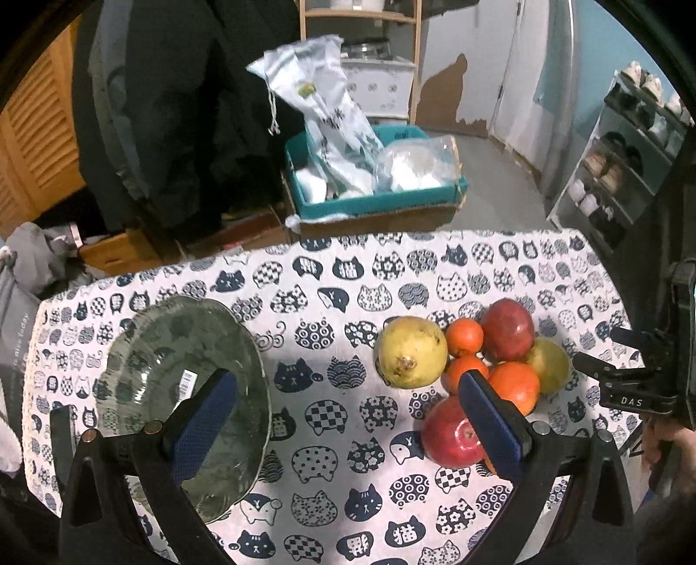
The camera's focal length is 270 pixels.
[INFO] viewer distance to the spot at (327, 295) (centimetres): 30.4
[INFO] the spot at (261, 144) z-depth (centimetres): 45.7
[INFO] camera-to-spot at (280, 448) distance (centimetres): 21.3
